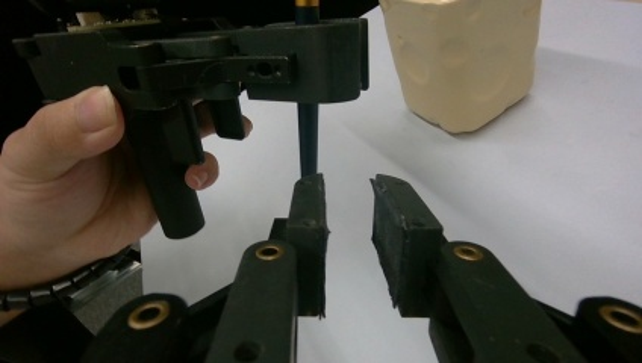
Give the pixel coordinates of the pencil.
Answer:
(306, 139)

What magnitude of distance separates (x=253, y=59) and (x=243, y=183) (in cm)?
23.4

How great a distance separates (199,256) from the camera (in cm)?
28.1

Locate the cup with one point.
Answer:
(458, 52)

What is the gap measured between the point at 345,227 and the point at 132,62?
0.173 m

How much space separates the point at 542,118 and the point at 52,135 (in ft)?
0.941

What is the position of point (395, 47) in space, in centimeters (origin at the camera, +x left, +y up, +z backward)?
(-5.7, 10.1, -24.4)

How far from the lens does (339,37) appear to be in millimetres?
94

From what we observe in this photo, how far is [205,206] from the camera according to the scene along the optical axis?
0.323m

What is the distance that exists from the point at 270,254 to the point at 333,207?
0.187m

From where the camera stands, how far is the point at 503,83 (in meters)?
0.229

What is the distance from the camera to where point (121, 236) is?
18.5 centimetres

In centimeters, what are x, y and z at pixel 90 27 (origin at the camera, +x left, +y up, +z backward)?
(8.8, 5.9, -12.5)

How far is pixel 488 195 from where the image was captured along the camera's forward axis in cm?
21.4

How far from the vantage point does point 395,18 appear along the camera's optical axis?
224 mm

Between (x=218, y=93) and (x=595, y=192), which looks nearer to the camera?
(x=218, y=93)

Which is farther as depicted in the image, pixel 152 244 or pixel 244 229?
pixel 152 244

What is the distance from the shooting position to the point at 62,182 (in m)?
0.142

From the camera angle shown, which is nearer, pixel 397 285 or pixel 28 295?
pixel 397 285
